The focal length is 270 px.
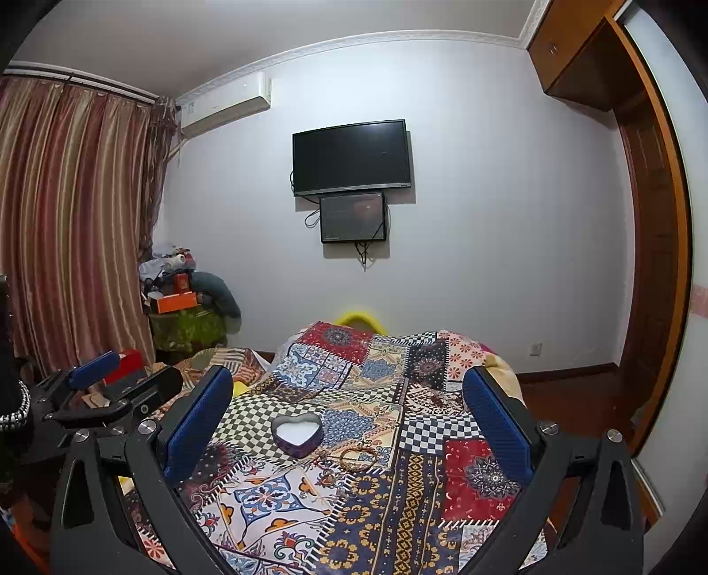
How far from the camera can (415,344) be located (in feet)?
3.171

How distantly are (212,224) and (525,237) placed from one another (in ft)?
7.173

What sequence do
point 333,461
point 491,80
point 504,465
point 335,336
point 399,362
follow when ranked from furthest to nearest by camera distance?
point 491,80
point 335,336
point 399,362
point 333,461
point 504,465

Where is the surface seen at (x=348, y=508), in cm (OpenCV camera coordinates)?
(0.5, 28.1, 27.4)

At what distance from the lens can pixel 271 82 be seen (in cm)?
157.1

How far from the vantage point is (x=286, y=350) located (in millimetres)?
901

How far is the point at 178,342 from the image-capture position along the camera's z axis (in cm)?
157.8

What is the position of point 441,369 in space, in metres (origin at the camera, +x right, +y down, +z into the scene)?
(0.309, 0.246, 0.813)

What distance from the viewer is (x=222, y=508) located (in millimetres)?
266

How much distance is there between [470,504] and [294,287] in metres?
1.654

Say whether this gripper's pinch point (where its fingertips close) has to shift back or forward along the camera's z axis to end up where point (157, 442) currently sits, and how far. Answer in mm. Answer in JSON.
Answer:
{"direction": "back", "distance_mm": 69}

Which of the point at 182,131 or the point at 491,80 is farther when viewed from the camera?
the point at 182,131

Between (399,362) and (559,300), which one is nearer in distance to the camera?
(399,362)

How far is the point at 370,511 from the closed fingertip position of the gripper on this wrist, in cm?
27.3

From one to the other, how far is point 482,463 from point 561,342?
64.98 inches

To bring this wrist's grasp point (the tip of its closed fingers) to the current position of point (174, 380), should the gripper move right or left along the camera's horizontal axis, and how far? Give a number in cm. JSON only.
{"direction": "left", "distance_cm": 10.1}

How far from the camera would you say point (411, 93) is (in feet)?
4.531

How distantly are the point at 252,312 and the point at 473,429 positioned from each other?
1.744m

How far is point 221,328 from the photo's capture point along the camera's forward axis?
1.904 metres

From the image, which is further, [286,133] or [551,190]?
[286,133]

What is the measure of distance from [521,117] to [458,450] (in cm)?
189.5

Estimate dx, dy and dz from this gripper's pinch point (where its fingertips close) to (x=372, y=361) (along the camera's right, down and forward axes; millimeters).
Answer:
(93, 198, 786)

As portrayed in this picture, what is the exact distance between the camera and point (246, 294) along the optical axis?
1.909 m

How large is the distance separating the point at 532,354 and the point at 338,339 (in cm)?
141.0

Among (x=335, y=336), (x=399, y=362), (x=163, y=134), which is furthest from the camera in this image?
(x=163, y=134)

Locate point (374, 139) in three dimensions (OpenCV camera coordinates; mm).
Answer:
(174, -905, 1441)

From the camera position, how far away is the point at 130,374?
1013 mm
